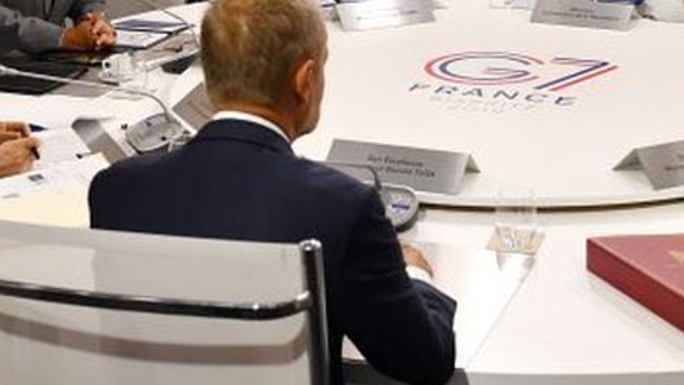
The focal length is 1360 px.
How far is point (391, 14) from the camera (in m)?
3.990
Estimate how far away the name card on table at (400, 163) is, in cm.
258.8
